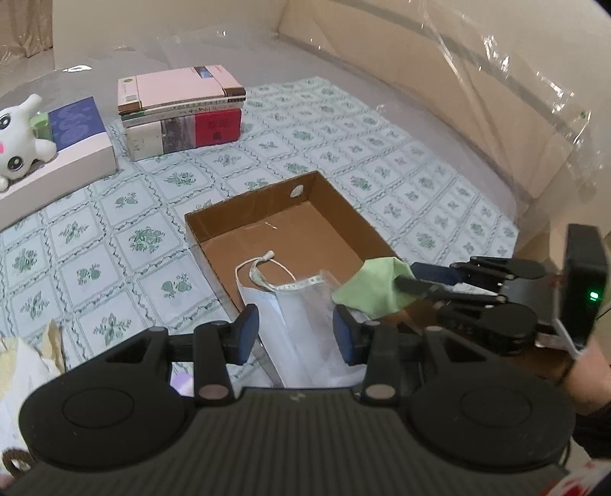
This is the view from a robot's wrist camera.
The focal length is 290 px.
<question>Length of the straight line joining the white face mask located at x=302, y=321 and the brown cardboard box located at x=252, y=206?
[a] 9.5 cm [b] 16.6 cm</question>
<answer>b</answer>
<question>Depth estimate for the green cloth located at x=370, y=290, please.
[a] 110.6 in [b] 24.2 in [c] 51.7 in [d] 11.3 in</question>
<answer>d</answer>
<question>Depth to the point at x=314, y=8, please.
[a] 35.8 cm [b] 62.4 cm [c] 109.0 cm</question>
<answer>c</answer>
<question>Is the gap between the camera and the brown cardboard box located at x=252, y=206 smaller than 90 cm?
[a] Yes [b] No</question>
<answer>a</answer>
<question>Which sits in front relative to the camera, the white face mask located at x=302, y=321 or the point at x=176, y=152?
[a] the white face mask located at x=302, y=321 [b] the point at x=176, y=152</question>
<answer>a</answer>
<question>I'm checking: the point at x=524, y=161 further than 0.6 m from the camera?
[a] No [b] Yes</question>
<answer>b</answer>
